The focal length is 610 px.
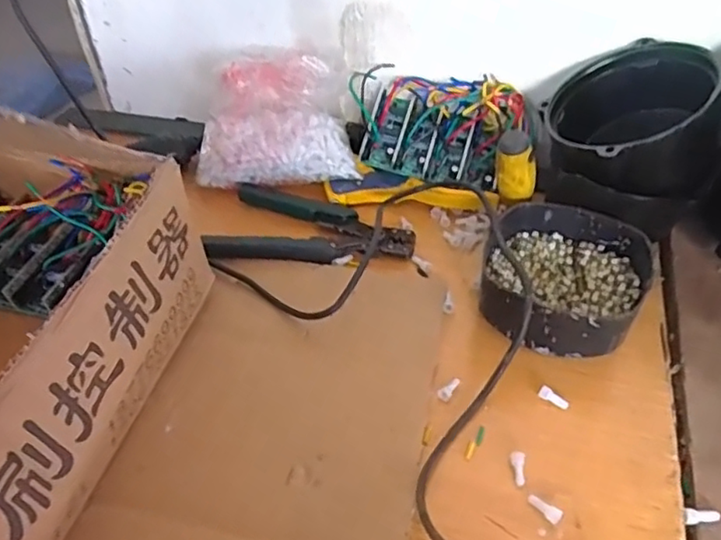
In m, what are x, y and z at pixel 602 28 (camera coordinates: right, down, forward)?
(0.243, -0.244, 0.633)

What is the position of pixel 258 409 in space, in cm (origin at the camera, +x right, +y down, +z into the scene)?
(-7.2, 9.8, 43.0)

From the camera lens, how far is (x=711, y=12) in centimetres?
61.9

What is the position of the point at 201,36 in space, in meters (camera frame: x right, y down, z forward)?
(-0.173, -0.253, 0.658)

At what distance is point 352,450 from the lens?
15.98 inches

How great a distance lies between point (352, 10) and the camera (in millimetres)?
598

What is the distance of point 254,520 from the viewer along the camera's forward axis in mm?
371

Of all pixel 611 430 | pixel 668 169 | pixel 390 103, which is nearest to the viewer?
pixel 611 430

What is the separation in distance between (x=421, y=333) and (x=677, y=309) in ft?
0.682

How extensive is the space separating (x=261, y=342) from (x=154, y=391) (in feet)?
0.285

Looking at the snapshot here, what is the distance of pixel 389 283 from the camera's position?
51.4 centimetres

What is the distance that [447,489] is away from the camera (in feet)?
1.270

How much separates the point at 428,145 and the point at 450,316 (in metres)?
0.195

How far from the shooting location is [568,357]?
18.18 inches

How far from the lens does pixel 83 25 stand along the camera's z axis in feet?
2.241

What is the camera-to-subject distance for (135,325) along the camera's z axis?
382mm

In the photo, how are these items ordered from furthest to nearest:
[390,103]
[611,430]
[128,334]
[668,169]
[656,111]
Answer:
[390,103], [656,111], [668,169], [611,430], [128,334]

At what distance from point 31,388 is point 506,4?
548mm

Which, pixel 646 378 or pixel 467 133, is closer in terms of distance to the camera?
pixel 646 378

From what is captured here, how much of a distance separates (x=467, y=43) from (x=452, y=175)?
136 millimetres

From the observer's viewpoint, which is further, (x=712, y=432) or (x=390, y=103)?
(x=390, y=103)

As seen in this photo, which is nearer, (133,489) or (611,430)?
(133,489)

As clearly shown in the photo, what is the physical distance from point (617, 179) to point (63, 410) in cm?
42.4
